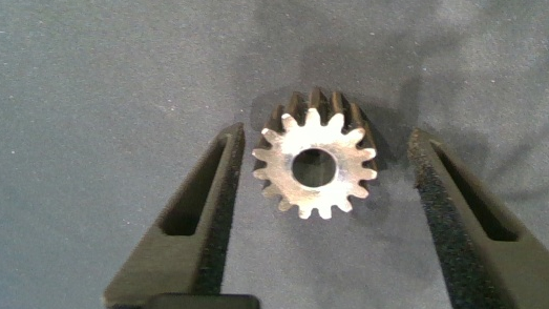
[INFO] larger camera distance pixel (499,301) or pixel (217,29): Pixel (217,29).
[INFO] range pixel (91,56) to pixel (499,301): 14.9 centimeters.
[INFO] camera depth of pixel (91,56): 13.4 centimeters.
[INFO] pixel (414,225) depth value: 15.2 centimeters.
